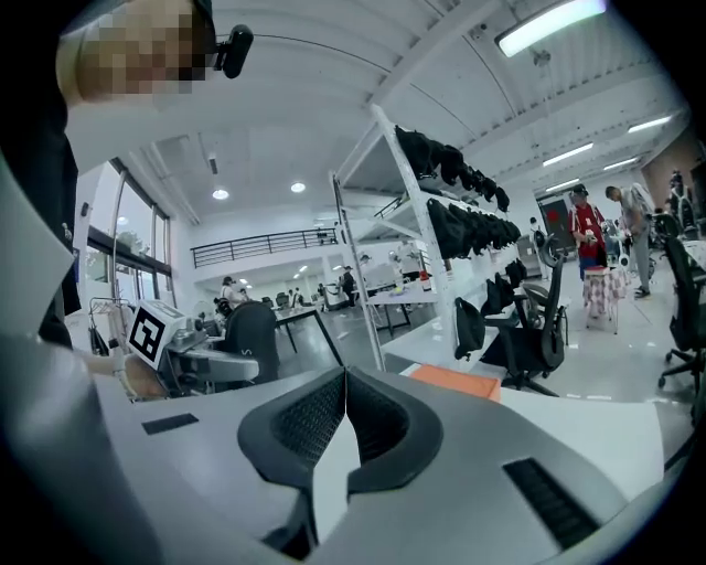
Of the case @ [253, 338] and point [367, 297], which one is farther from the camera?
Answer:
point [367, 297]
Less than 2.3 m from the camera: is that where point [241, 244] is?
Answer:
no
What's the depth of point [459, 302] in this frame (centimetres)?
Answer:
59.4 cm
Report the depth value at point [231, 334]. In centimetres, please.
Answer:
18.9 cm
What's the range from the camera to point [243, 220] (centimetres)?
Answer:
527.9 cm
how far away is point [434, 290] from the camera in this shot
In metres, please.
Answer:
0.755 m
